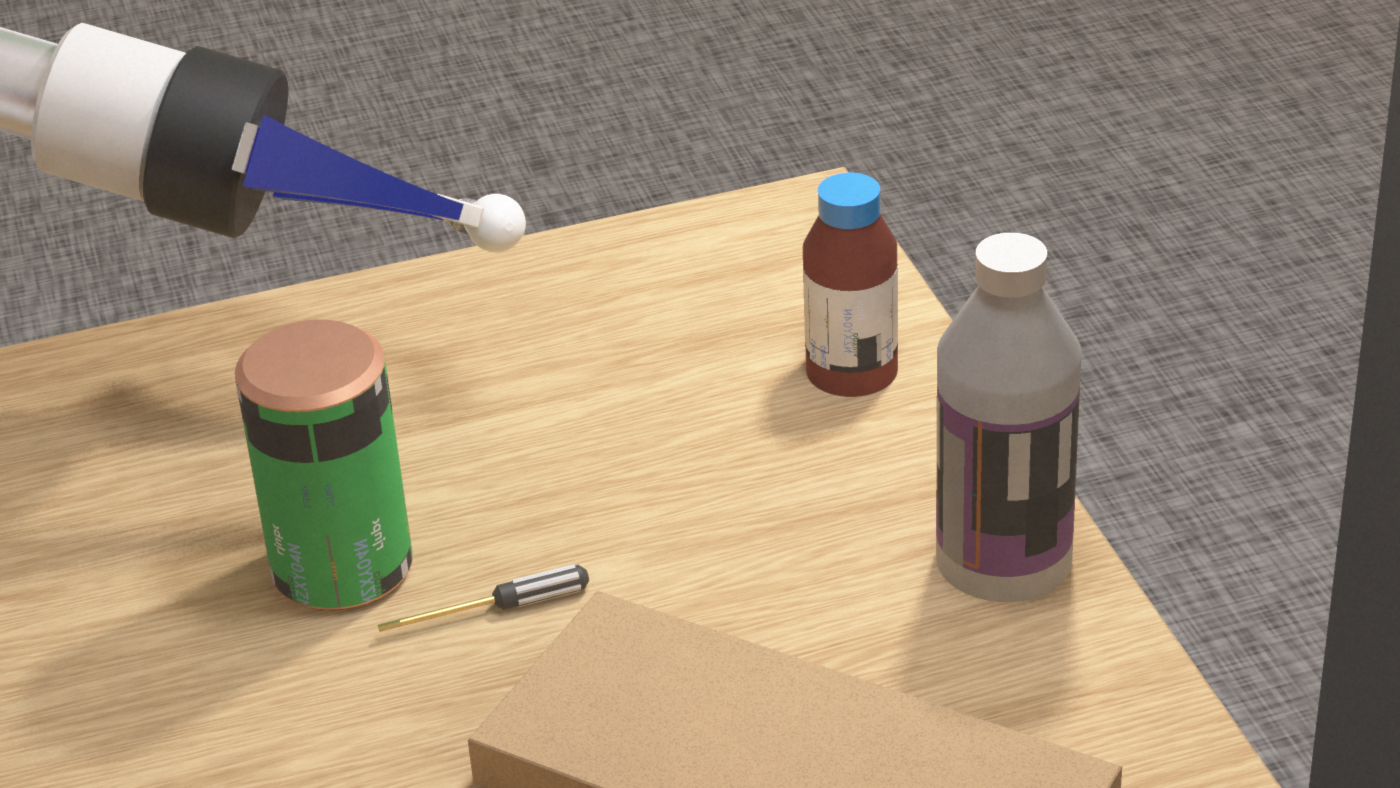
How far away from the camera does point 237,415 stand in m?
1.39

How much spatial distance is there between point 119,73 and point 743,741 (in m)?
0.43

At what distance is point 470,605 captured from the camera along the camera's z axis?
4.111 ft

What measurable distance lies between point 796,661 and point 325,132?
174.7cm

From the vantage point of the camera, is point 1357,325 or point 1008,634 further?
point 1357,325

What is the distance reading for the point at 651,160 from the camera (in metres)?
2.76

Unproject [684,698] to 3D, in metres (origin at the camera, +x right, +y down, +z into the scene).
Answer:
(-0.007, 0.129, 1.169)

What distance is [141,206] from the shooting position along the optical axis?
8.983 feet

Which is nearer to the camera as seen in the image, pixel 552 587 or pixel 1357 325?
pixel 552 587

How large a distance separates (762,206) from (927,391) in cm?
19.2

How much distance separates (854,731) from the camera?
3.766 ft

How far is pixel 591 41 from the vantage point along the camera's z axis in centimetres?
296.1

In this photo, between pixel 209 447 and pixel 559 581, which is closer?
pixel 559 581

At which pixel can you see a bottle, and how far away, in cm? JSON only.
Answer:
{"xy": [1007, 430], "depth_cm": 119.0}

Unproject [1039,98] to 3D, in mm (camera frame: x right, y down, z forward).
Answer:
(346, -301, 2823)

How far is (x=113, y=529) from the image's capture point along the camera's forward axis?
4.333 ft

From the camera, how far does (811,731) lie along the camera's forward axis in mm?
1149

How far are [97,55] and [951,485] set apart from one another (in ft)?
1.45

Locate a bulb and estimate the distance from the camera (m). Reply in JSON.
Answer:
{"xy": [495, 223], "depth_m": 1.286}
